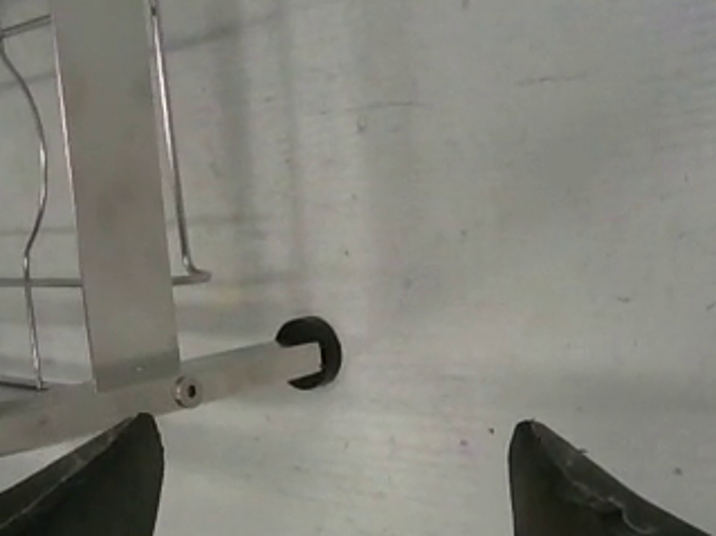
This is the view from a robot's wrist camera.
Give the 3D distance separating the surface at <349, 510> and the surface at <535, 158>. 131 mm
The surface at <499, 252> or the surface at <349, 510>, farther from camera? The surface at <349, 510>
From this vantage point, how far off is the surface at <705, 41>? 205 mm
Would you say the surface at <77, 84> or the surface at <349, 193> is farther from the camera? The surface at <349, 193>
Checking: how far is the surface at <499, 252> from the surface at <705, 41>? 74 mm
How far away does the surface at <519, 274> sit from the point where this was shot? 239 mm
